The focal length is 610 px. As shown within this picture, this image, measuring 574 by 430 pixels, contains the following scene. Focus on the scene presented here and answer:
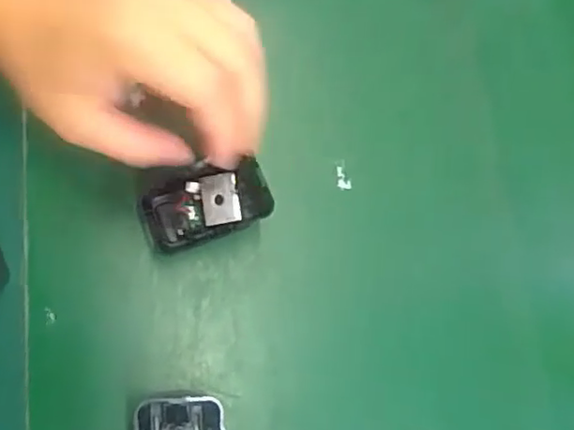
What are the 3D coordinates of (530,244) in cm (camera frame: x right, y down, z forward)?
(14.6, 1.7, 42.0)

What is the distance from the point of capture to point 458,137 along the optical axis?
16.58 inches

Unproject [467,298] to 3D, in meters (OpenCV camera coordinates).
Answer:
(0.111, 0.053, 0.430)

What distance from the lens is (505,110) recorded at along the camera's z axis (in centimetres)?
42.0

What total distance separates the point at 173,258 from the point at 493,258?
20.6 centimetres

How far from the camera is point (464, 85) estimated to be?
420mm

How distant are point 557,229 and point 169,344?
0.25 m

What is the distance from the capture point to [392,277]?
43.4cm

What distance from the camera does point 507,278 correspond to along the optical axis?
424 millimetres

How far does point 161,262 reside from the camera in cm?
35.3

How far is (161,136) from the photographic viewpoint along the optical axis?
27.8 centimetres

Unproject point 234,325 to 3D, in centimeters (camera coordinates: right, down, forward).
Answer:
(-3.3, 6.3, 35.5)

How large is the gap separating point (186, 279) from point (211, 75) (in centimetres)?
14.4

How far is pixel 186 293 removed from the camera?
1.156ft

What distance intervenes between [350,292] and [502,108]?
0.15m

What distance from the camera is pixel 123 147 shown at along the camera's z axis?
0.27m
